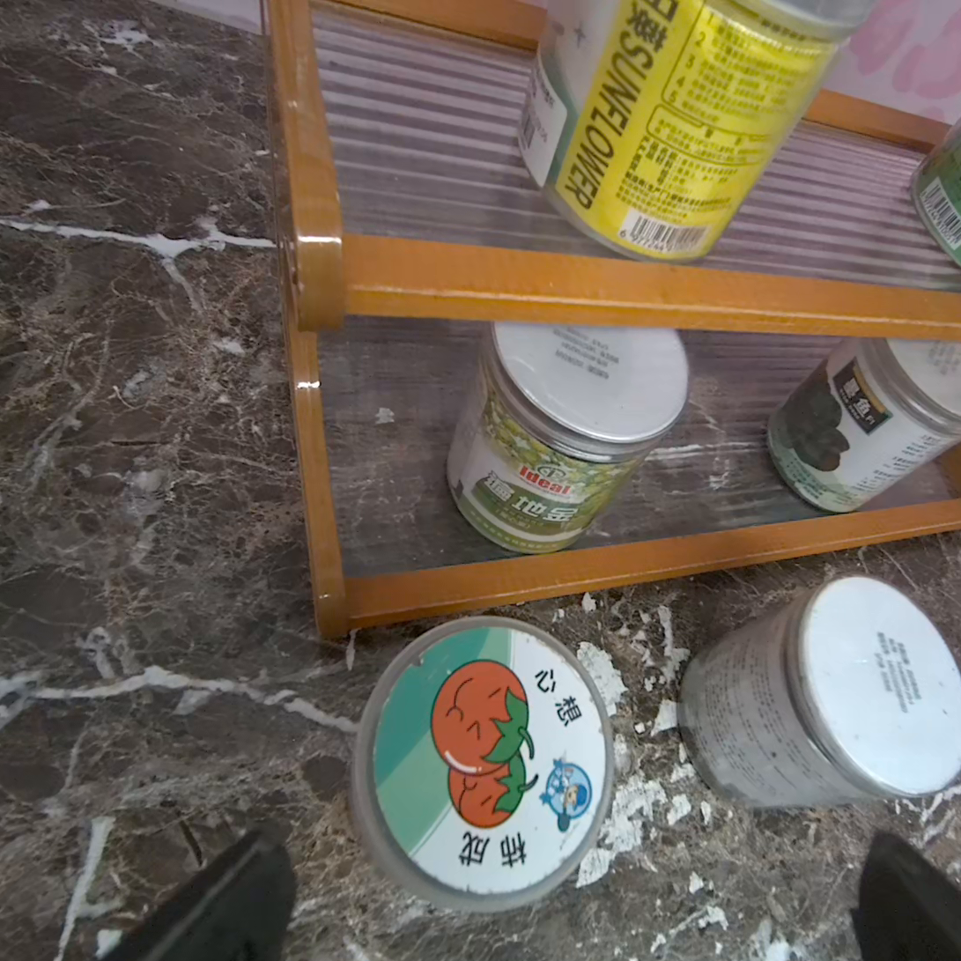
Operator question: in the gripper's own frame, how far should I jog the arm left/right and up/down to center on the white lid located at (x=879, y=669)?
Right by 12.5 centimeters and down by 6.8 centimeters.
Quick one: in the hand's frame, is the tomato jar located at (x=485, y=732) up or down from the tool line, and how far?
Down by 5.1 centimeters.
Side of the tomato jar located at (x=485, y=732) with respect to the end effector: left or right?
Left.
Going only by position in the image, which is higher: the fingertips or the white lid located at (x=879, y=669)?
The white lid located at (x=879, y=669).
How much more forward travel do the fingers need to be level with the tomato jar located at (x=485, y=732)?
About 7.8 centimeters.
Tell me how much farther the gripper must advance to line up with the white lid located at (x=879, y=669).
About 12.7 centimeters.
